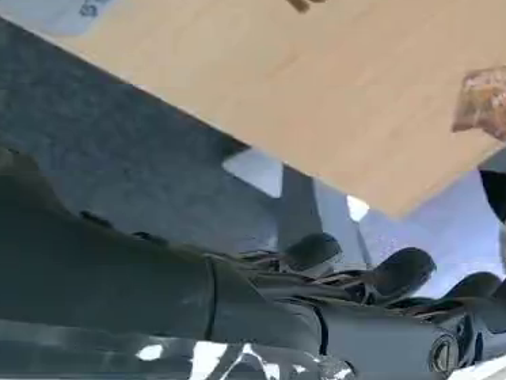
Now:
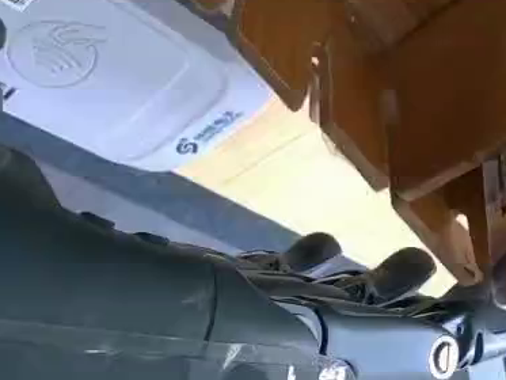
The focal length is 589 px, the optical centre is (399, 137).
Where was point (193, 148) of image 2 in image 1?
[93, 11]
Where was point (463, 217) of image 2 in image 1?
out of view
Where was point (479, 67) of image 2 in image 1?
out of view
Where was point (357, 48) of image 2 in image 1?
out of view
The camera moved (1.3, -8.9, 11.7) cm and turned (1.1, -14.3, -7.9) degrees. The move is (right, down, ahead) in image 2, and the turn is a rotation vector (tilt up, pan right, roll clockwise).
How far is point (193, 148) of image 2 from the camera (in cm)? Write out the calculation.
Match in image 1: (93, 11)
Lens distortion: small
Without the rotation = (93, 11) rotated by (-1.1, 14.3, 7.9) degrees = (279, 5)
Shift in y = 5 - 148 = -143 px
Pixels from centre = 5 - 137 = -132 px
Depth = (focal length · move down - pixels from centre · move ahead) / shift = (589 · (-8.9) - (-132) · 11.7) / (-143) = (-5242.1 - (-1544.4)) / (-143) = -3697.7 / (-143) = 25.9 cm
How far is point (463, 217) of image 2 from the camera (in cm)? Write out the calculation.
Match in image 1: out of view, so can't triangulate
Estimated depth ≈ 15.3 cm
